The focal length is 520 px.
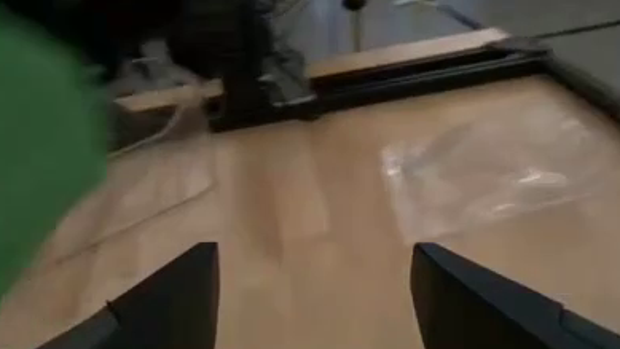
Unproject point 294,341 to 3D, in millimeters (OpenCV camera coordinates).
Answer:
(-12, 114, 352)

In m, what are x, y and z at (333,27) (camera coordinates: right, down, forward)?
(0.137, -0.886, 3.146)

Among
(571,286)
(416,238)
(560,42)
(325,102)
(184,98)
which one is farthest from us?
(560,42)

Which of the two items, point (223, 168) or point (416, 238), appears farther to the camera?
point (223, 168)

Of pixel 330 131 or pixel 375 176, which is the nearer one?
pixel 375 176

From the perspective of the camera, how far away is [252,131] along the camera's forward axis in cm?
62.0

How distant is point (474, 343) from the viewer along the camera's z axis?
3.23 inches

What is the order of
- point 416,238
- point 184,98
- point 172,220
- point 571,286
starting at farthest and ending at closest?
point 184,98 → point 172,220 → point 416,238 → point 571,286

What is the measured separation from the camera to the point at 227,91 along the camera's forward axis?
2.031ft

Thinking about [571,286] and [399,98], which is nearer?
[571,286]

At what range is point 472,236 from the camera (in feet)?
1.382

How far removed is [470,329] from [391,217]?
374mm

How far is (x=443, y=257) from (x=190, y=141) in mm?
551

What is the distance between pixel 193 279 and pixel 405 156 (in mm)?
461

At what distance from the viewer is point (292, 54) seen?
0.693 metres

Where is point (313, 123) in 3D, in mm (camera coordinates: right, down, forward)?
(2, -61, 620)

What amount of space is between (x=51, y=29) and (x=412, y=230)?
31.3 centimetres

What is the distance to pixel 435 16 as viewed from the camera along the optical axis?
11.438ft

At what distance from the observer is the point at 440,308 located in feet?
0.303

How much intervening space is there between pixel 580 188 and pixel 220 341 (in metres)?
0.325

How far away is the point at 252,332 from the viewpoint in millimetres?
362

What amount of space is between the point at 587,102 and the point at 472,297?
57.1 centimetres

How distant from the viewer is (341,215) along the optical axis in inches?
18.19
